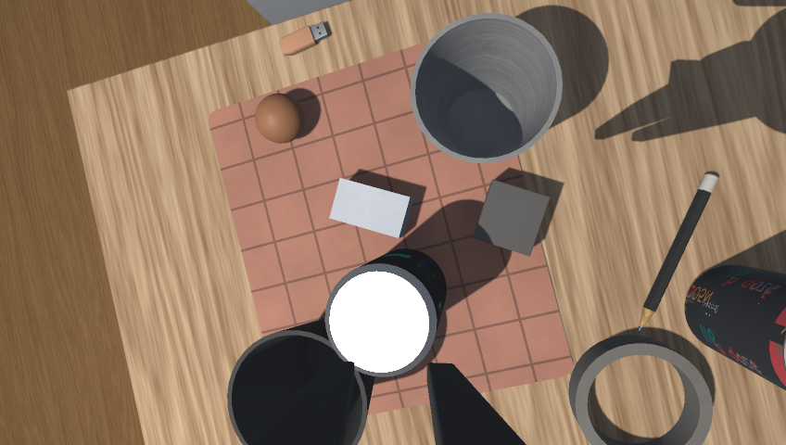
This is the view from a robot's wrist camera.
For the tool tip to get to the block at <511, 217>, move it 8.6 centimeters to the right, 0.6 centimeters up and 22.6 centimeters forward.
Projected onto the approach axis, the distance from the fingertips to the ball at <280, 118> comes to 25.9 centimeters.
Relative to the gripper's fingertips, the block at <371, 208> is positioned 1.7 centimeters to the left, 1.0 centimeters up and 25.0 centimeters forward.
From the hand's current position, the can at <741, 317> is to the right.
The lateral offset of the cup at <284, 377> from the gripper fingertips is 8.4 centimeters to the left.
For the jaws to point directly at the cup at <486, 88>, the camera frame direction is up.
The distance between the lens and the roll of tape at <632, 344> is 34.2 centimeters.
